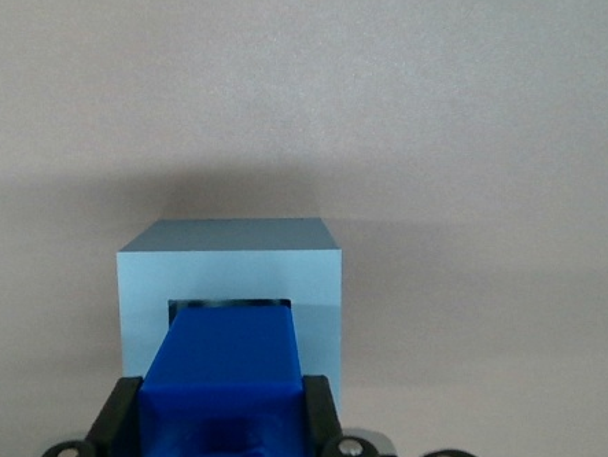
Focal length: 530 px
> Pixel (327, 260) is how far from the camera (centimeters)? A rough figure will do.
Approximately 22 centimeters
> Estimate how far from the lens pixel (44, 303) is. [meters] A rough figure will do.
Approximately 0.29 meters
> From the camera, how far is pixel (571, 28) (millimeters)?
Approximately 282 millimeters
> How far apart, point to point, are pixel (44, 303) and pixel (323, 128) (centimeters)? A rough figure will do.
Approximately 18 centimeters
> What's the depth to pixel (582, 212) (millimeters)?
Approximately 301 millimeters
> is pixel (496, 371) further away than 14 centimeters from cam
Yes
